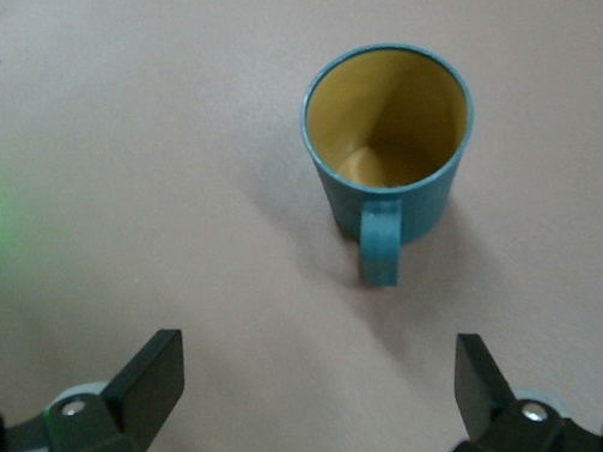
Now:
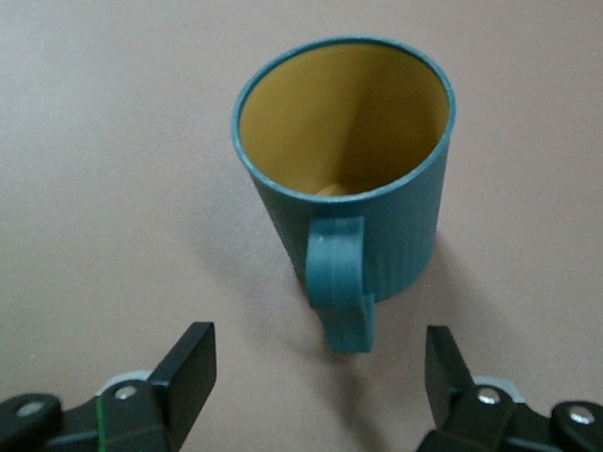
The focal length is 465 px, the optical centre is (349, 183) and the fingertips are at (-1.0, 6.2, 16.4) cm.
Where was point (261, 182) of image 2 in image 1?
[323, 170]
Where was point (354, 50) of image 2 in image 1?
[392, 55]
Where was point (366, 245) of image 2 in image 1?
[402, 220]
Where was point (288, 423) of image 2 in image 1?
[335, 333]
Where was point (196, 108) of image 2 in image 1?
[241, 68]
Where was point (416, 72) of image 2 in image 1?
[442, 76]
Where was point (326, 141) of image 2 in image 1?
[362, 116]
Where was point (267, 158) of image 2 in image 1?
[319, 136]
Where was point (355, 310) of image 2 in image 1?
[392, 265]
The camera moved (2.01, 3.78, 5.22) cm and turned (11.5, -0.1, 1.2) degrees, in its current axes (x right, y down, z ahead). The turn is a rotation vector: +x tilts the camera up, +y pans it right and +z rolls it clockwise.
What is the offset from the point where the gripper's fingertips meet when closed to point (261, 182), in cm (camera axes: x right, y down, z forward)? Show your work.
Same point in image 1: (323, 170)
Lens distortion: small
Without the rotation = (323, 170) rotated by (-11.5, 0.1, -1.2) degrees = (324, 265)
Disparity in y = 265 − 182 = 83 px
Pixels from centre = 265 − 183 = 82 px
Depth = (focal length × move down − pixels from centre × move ahead) ÷ disparity = (465 × 3.78 − 82 × 5.22) ÷ 83 = (1757.7 − 428.04) ÷ 83 = 1329.66 ÷ 83 = 16.0 cm
Right of the camera = (x − centre x) × depth ÷ focal length = (261 − 349) × 16.0 ÷ 465 = -3.0 cm
Down from the camera = (y − centre y) × depth ÷ focal length = (182 − 183) × 16.0 ÷ 465 = 0.0 cm
From the fingertips = (right, down, depth) − fingertips = (-3.0, 0.0, 16.0) − (-1.0, 6.2, 16.4) = (-2.0, -6.2, -0.4) cm
Between the fingers? no
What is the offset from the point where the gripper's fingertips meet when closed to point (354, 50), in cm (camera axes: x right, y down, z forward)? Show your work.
Same point in image 1: (392, 55)
Lens distortion: small
Without the rotation = (392, 55) rotated by (-11.5, 0.1, -1.2) degrees = (390, 151)
Disparity in y = 151 − 50 = 101 px
Pixels from centre = 151 − 183 = -32 px
Depth = (focal length × move down − pixels from centre × move ahead) ÷ disparity = (465 × 3.78 − (-32) × 5.22) ÷ 101 = (1757.7 − (-167.04)) ÷ 101 = 1924.74 ÷ 101 = 19.1 cm
Right of the camera = (x − centre x) × depth ÷ focal length = (354 − 349) × 19.1 ÷ 465 = 0.2 cm
Down from the camera = (y − centre y) × depth ÷ focal length = (50 − 183) × 19.1 ÷ 465 = -5.5 cm
From the fingertips = (right, down, depth) − fingertips = (0.2, -5.5, 19.1) − (-1.0, 6.2, 16.4) = (1.2, -11.7, 2.7) cm
Between the fingers? no
